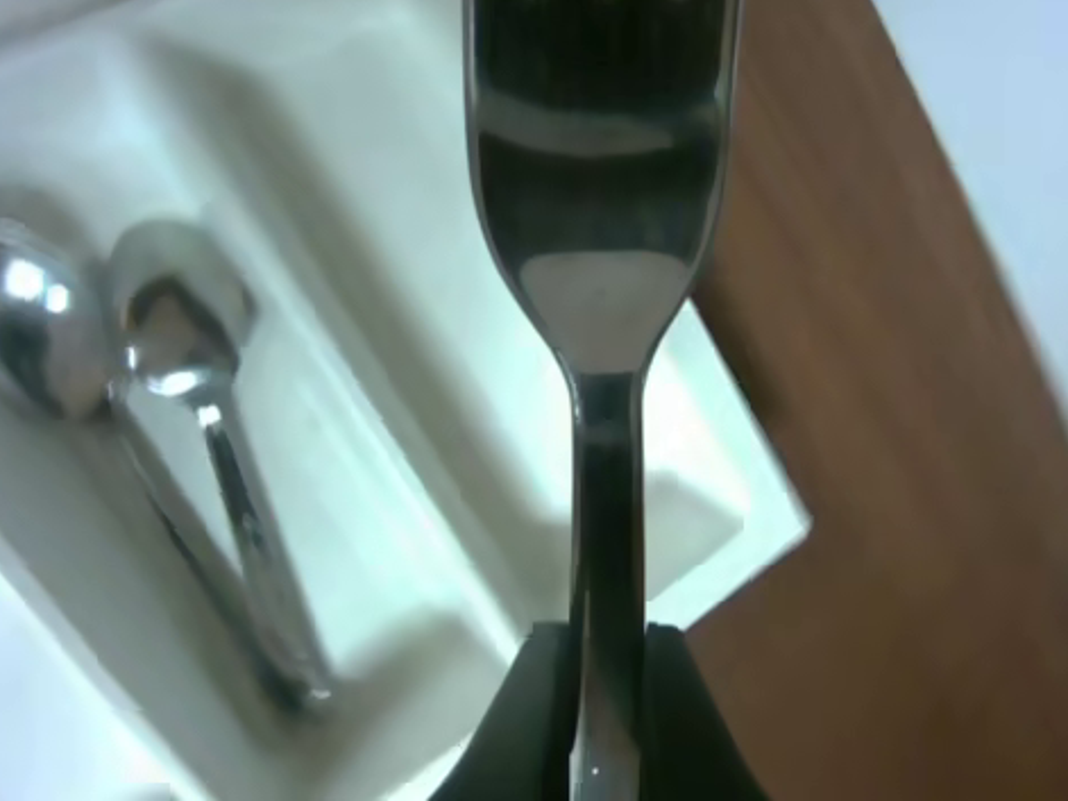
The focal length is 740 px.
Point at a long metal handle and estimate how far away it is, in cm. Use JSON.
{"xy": [270, 582], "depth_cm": 26.5}
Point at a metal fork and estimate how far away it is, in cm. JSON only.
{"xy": [602, 62], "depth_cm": 7.6}
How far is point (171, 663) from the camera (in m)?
0.242
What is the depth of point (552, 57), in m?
0.075
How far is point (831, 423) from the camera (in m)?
0.355
